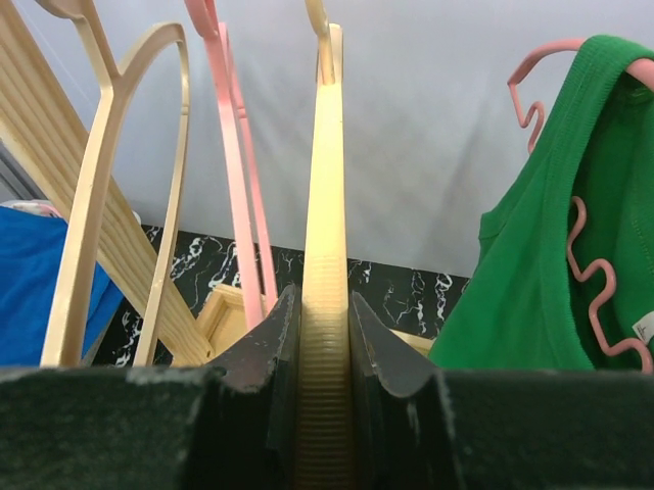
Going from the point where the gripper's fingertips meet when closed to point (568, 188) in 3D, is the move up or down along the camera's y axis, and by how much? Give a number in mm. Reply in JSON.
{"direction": "up", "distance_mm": 56}

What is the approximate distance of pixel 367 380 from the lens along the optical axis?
0.076 meters

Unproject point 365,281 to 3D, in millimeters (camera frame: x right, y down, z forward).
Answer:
(60, 55, 697)

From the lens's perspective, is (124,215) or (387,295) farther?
(387,295)

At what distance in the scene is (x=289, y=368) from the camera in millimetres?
87

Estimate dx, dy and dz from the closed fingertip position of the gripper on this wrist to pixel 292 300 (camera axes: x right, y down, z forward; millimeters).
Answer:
(-11, -3, -20)

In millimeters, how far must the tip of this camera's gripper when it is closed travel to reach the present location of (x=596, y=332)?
175

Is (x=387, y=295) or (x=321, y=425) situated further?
(x=387, y=295)

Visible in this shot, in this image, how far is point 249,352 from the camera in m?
0.090

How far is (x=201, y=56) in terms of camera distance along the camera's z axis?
0.454 metres

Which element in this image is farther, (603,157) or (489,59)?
(489,59)

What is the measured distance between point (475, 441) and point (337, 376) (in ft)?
0.254

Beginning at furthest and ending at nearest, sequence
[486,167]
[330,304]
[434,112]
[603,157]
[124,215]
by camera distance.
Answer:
1. [486,167]
2. [434,112]
3. [124,215]
4. [603,157]
5. [330,304]

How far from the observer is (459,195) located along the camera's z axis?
21.85 inches

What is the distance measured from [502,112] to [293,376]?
1.453ft

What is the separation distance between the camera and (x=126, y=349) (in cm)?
61.9

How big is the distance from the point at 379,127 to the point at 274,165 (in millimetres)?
170

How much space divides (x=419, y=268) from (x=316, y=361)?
2.050 ft

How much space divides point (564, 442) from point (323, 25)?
179 mm

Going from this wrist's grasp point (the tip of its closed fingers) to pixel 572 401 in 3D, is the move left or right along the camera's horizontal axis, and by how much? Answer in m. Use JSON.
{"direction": "right", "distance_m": 0.022}

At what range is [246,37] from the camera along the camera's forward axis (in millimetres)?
430

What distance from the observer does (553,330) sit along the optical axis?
24.3 centimetres

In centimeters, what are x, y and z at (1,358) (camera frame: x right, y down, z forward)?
(-41.5, 13.8, 49.8)

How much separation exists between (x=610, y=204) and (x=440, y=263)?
1.540 ft

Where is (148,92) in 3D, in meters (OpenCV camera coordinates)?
(-0.237, -0.204, 0.516)

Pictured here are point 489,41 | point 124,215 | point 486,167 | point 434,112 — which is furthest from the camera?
point 486,167

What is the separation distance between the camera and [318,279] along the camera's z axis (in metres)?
0.125
